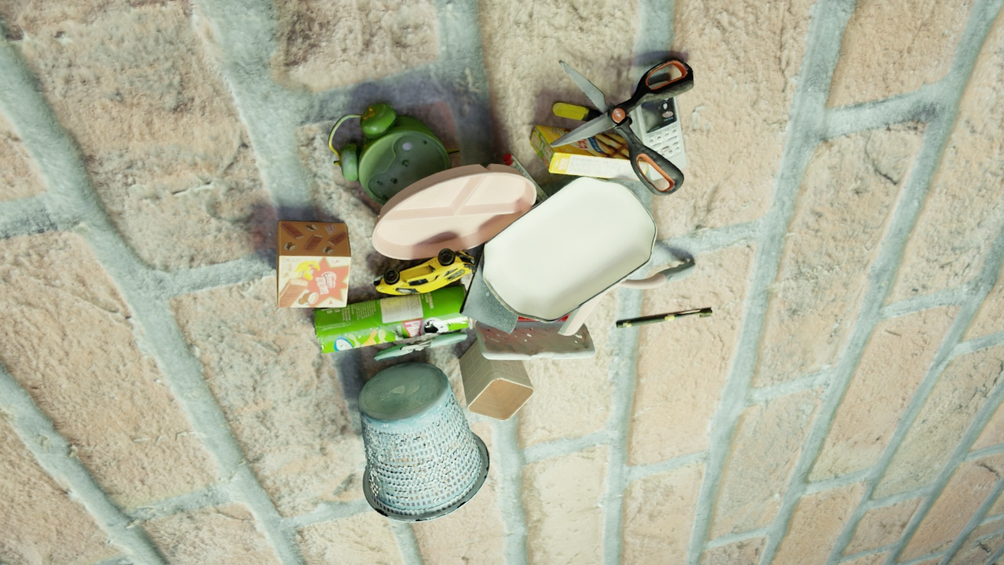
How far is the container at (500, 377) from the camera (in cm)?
121.6
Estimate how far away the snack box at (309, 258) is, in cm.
99.4
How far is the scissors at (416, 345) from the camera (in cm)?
114.8
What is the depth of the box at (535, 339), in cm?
116.1
